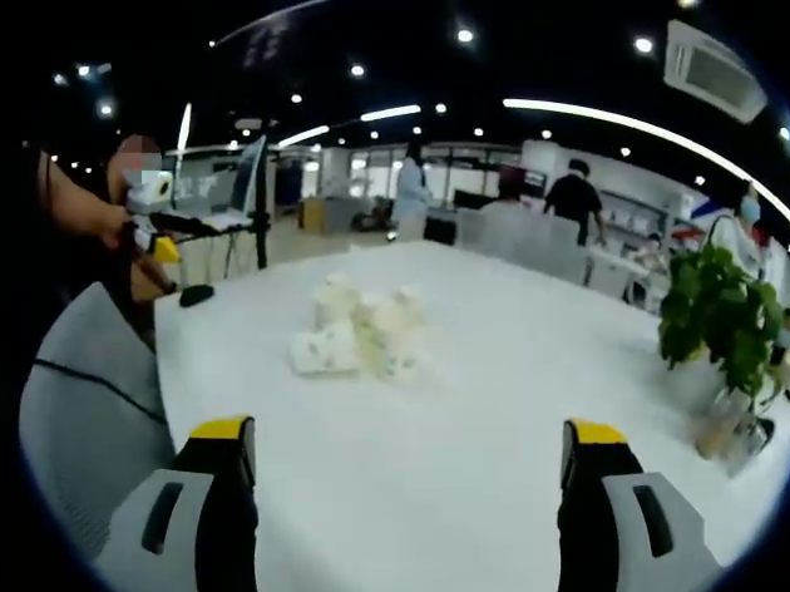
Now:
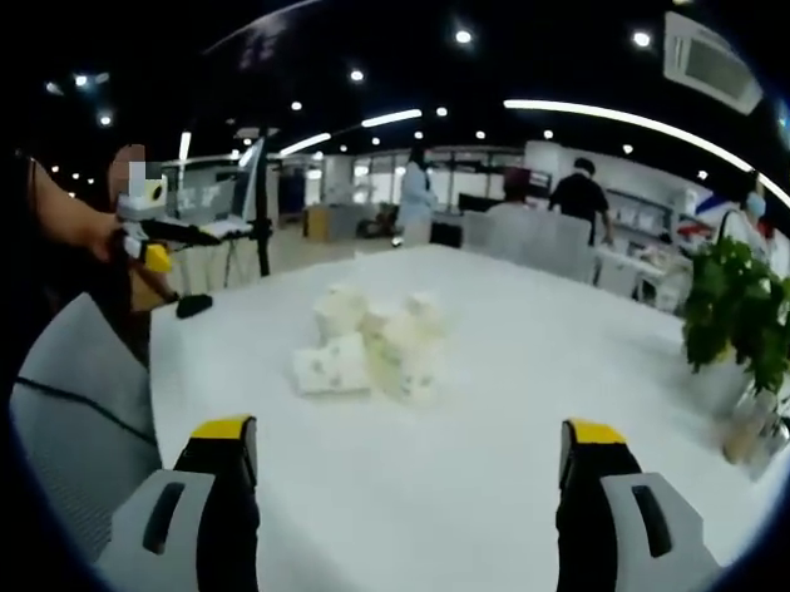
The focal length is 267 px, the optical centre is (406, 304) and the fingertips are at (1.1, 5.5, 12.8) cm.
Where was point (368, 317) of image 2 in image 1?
[359, 308]
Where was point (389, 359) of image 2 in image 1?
[378, 344]
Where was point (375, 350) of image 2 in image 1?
[365, 336]
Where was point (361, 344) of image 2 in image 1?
[352, 330]
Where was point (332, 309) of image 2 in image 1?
[329, 297]
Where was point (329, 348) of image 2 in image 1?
[324, 332]
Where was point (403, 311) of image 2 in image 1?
[389, 300]
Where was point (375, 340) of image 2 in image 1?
[364, 328]
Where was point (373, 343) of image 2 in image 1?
[362, 330]
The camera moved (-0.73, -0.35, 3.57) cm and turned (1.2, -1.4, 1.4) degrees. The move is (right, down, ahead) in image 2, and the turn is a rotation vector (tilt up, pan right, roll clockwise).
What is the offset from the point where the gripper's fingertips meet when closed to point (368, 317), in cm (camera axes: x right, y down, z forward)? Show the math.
Same point in image 1: (359, 308)
Lens distortion: small
With the camera's turn undone = (359, 308) rotated by (-1.2, 1.4, -1.4) degrees = (366, 315)
Disparity in x = 366 - 368 = -2 px, too small to triangulate
Depth by eye ~ 32.8 cm
Right of the camera ~ -4.8 cm
Down from the camera ~ 1.7 cm
From the fingertips = (right, down, depth) - fingertips = (-4.8, 1.7, 32.8) - (1.1, 5.5, 12.8) = (-5.9, -3.8, 20.0) cm
Between the fingers? no
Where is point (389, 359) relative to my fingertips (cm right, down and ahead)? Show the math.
Same point in image 1: (378, 344)
Lens distortion: small
With the camera's turn undone = (378, 344) rotated by (-1.2, 1.4, -1.4) degrees = (386, 350)
Disparity in y = 350 - 359 = -9 px, too small to triangulate
Depth by eye ~ 28.5 cm
Right of the camera = (x - centre x) * depth / focal length = (389 - 406) * 28.5 / 267 = -1.8 cm
Down from the camera = (y - centre y) * depth / focal length = (359 - 304) * 28.5 / 267 = 5.9 cm
From the fingertips = (right, down, depth) - fingertips = (-1.8, 5.9, 28.5) - (1.1, 5.5, 12.8) = (-2.9, 0.4, 15.7) cm
Between the fingers? no
